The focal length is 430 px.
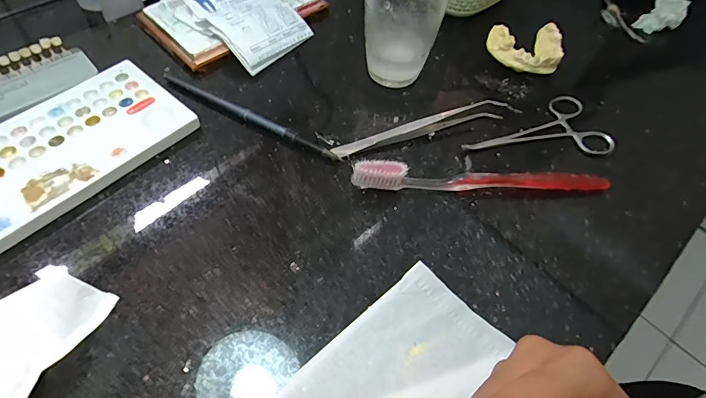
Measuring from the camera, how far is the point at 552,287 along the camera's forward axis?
272mm

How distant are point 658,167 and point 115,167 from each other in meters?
0.401

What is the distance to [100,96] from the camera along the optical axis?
325 millimetres

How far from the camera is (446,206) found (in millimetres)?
302

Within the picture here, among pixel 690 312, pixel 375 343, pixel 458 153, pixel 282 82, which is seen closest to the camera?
pixel 375 343

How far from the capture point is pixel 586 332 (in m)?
0.258

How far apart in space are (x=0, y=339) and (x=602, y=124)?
0.426 metres

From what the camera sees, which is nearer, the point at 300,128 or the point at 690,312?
the point at 300,128

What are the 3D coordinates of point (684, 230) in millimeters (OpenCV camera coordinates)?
(234, 22, 304)

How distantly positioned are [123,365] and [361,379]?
129 millimetres

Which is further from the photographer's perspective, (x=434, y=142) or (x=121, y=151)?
(x=434, y=142)

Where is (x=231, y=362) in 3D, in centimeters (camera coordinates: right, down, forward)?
(-6.7, 9.0, 23.3)

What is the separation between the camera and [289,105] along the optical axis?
0.350 metres

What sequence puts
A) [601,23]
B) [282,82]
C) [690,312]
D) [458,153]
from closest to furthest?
[458,153]
[282,82]
[601,23]
[690,312]

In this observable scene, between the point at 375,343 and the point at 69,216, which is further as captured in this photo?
the point at 69,216

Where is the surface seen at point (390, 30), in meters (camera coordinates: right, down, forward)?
(0.028, -0.125, 0.316)

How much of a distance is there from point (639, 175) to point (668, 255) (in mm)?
65

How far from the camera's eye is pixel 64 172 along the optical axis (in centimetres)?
28.2

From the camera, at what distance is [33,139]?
29.8cm

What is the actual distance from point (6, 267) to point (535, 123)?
38.7 centimetres

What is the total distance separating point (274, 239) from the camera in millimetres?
279

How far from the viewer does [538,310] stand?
0.264 m

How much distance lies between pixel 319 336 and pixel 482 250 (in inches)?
4.76
